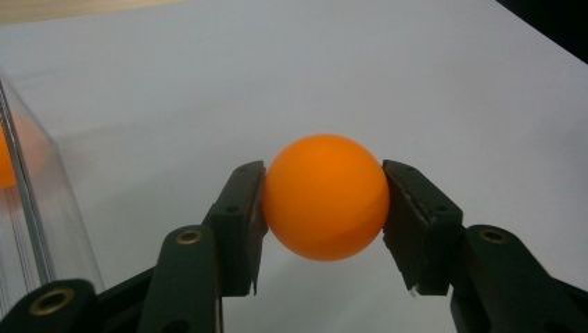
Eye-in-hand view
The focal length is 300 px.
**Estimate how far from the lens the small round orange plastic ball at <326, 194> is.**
79 millimetres

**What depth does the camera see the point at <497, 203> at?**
242 millimetres

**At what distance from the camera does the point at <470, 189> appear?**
244 millimetres

